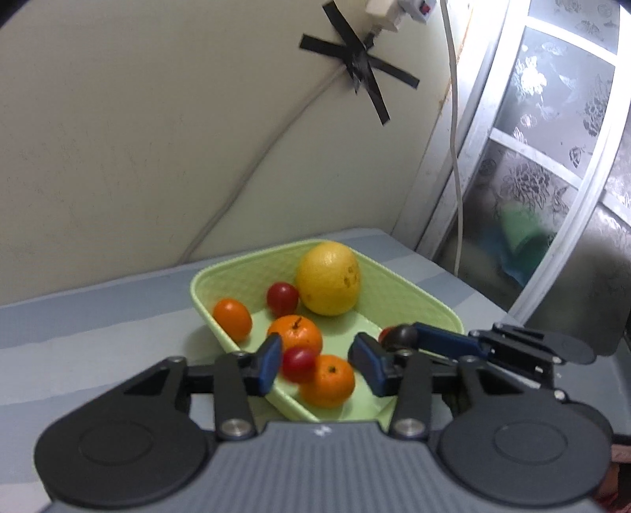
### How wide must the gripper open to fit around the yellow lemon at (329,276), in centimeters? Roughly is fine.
around 6 cm

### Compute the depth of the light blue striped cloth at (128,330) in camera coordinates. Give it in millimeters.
around 198 mm

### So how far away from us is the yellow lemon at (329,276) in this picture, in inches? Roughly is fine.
around 9 in

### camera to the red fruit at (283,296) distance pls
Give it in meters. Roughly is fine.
around 0.25 m

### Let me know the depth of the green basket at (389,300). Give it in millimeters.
around 276 mm

